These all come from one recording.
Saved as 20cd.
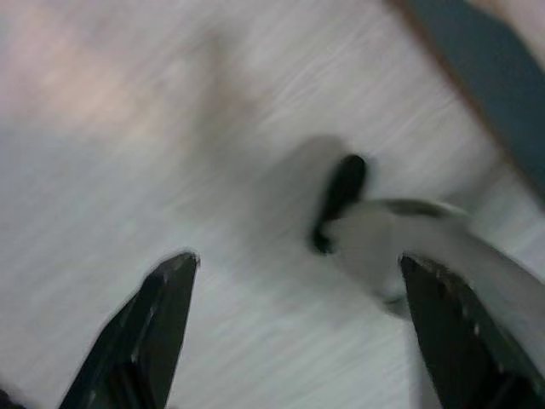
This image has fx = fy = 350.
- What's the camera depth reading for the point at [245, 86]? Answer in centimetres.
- Depth: 53.0 cm.
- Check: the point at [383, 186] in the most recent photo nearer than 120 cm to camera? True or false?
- True.
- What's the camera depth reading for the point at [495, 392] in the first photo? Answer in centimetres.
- Maybe 6.7 cm.
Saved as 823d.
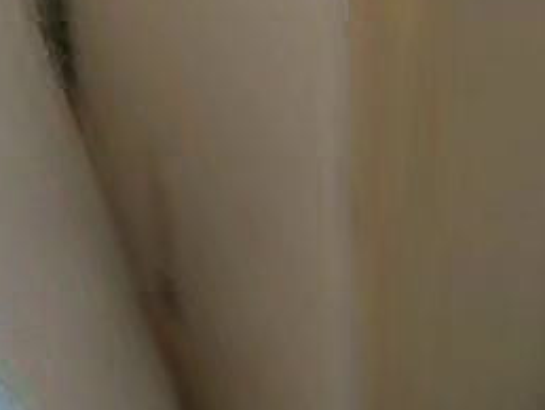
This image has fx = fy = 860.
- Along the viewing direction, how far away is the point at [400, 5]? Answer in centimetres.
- It's 5.5 cm away.
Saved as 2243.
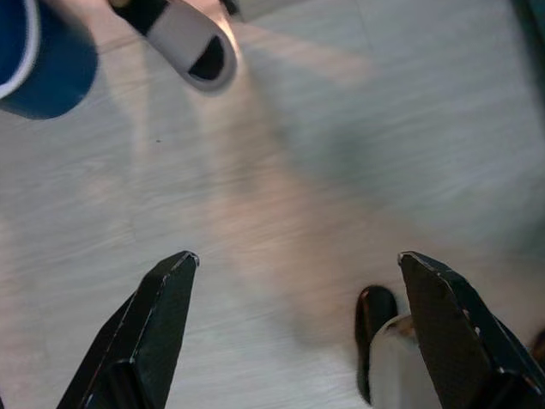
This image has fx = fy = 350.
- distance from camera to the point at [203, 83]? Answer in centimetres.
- About 64.2 cm.
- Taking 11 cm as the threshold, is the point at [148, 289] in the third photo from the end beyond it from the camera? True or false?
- False.
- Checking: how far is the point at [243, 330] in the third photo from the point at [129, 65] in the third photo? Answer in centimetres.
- Straight line: 55.0 cm.
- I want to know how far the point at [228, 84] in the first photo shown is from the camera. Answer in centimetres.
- Roughly 52.8 cm from the viewpoint.
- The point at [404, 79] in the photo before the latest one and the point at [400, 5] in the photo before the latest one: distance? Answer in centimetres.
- I'd say 0.5 cm.
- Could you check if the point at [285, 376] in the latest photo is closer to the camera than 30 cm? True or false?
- False.
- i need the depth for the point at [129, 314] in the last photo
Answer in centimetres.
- Somewhere near 7.7 cm.
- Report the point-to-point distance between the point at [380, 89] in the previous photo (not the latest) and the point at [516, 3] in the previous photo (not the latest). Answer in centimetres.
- Approximately 1.1 cm.
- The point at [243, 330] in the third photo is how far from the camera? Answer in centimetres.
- I'd estimate 63.7 cm.
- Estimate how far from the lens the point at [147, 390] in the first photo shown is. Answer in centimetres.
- The camera is 7.1 cm from the point at [147, 390] in the first photo shown.
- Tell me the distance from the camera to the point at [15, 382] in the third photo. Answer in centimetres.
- I'd say 69.6 cm.
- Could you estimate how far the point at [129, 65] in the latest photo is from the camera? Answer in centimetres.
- Roughly 67.6 cm from the viewpoint.
